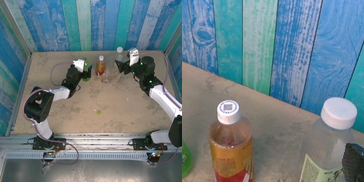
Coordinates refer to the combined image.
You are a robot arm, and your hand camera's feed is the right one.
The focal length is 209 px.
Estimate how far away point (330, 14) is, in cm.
40.8
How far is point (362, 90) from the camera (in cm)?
44.8
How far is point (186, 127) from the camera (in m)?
0.487
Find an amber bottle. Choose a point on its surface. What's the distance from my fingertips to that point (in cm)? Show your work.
Where the fingertips would meet: pixel (257, 155), depth ≈ 9.6 cm
Amber bottle: pixel (231, 152), depth ≈ 28.9 cm
Ahead = object depth - fingertip depth = 28.9 - 9.6 = 19.3 cm
Right of the fingertips ≈ -3.2 cm
Down from the fingertips ≈ 6.1 cm
Total distance = sqrt(ahead^2 + right^2 + down^2) = sqrt(19.3^2 + (-3.2)^2 + 6.1^2) = 20.5 cm
